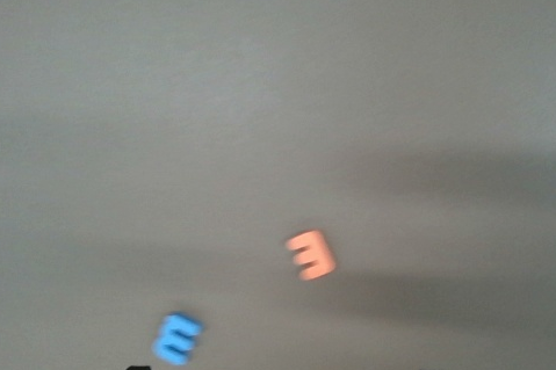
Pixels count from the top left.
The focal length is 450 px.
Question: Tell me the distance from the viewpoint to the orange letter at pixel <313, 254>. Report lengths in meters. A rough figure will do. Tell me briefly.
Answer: The range from the camera to the orange letter at pixel <313, 254> is 0.31 meters.

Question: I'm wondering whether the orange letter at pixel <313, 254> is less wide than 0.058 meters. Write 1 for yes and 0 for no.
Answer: 1

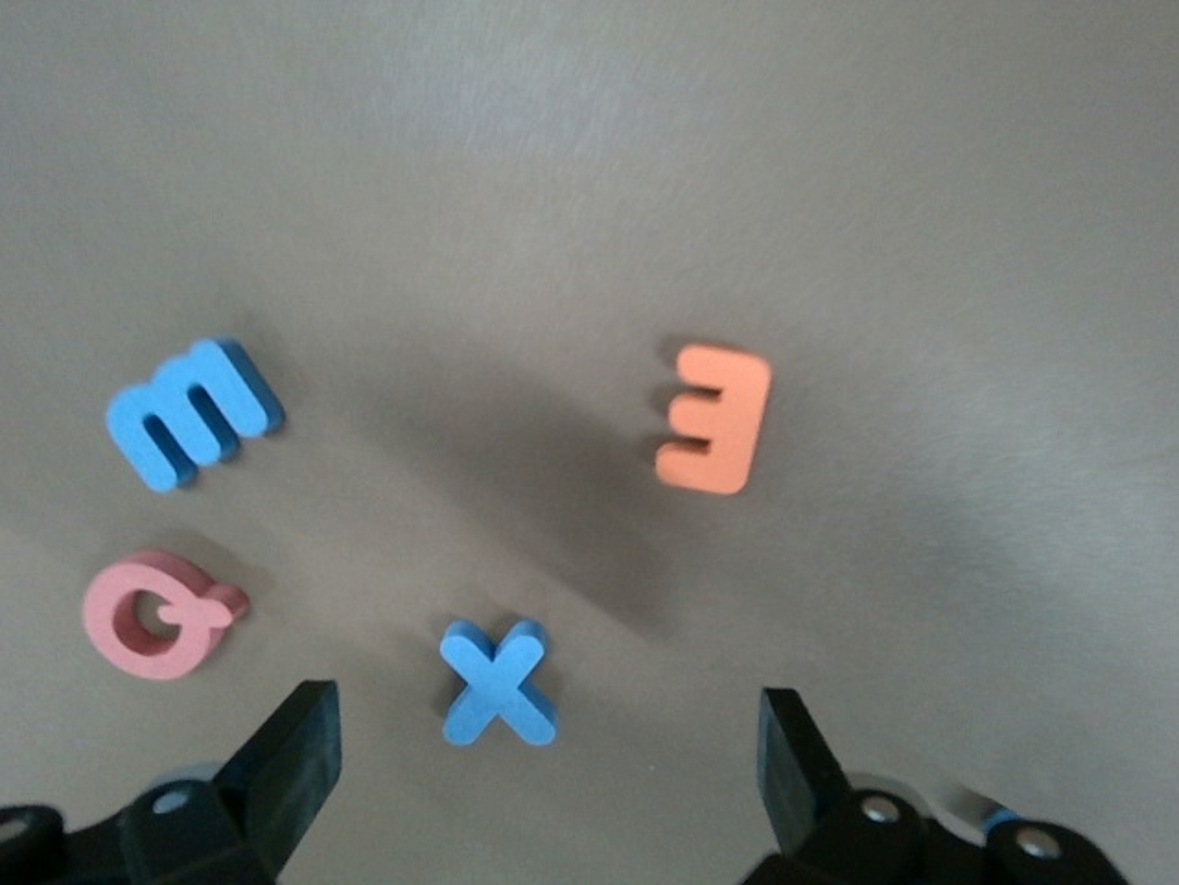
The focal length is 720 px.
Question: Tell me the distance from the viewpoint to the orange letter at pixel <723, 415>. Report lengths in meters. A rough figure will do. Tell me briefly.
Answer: The range from the camera to the orange letter at pixel <723, 415> is 0.16 meters.

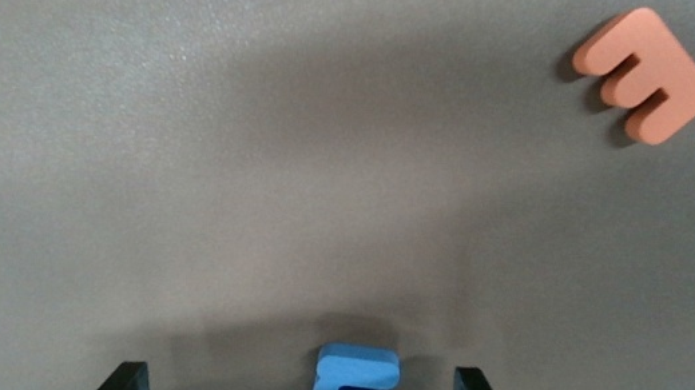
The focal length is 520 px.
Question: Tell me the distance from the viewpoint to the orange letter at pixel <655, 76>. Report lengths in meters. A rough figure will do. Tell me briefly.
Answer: The range from the camera to the orange letter at pixel <655, 76> is 0.13 meters.

